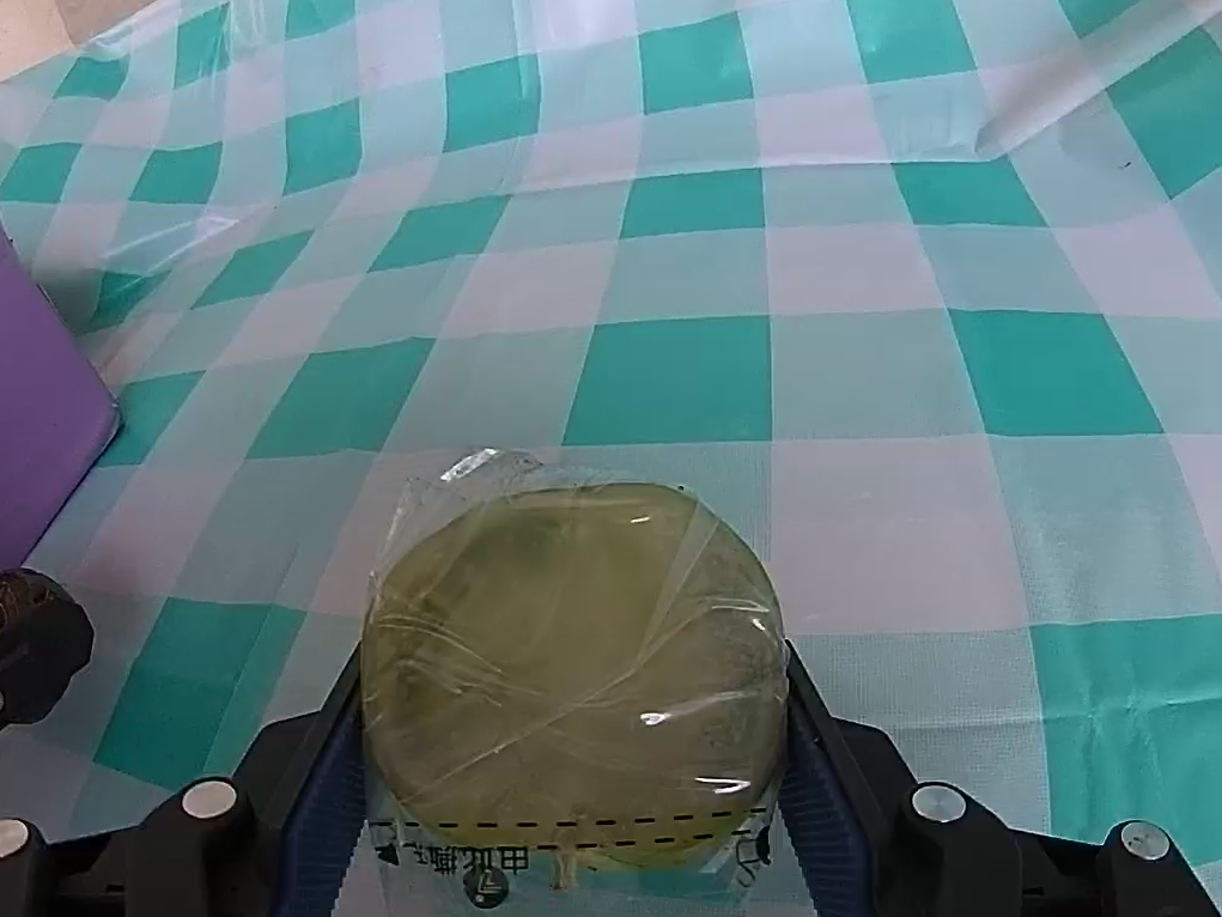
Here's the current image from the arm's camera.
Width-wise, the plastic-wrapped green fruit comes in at two inches.
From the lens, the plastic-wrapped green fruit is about four inches away.
